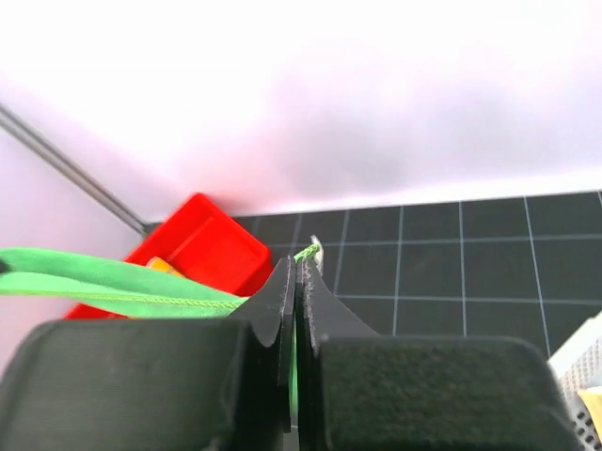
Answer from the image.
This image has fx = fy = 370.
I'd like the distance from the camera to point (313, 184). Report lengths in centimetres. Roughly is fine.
Close to 74 centimetres.

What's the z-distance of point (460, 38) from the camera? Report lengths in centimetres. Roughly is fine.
Approximately 45 centimetres.

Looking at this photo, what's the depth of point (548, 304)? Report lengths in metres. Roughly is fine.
Somewhere near 0.53 metres.

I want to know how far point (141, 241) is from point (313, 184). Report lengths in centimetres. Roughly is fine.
I get 56 centimetres.

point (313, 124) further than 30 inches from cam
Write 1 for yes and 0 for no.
0

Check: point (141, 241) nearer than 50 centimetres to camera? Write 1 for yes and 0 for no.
0

